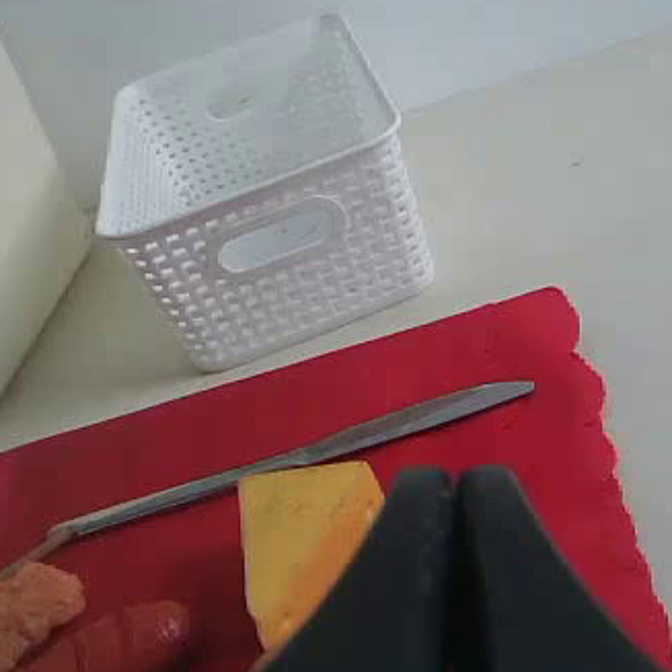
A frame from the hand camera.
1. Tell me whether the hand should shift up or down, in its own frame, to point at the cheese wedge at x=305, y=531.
down
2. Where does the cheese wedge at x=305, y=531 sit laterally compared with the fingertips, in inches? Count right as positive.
-1.9
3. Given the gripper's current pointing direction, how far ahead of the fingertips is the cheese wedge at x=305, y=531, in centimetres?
18.6
